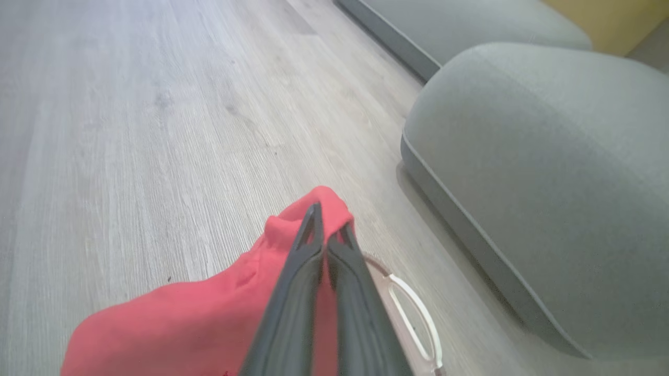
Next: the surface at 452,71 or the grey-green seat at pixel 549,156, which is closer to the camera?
grey-green seat at pixel 549,156

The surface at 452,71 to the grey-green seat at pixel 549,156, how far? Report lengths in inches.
9.4

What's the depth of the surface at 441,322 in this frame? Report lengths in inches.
19.3

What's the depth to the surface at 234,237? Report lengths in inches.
19.5

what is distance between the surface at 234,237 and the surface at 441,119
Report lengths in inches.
18.9

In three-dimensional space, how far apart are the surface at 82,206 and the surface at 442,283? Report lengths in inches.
28.7

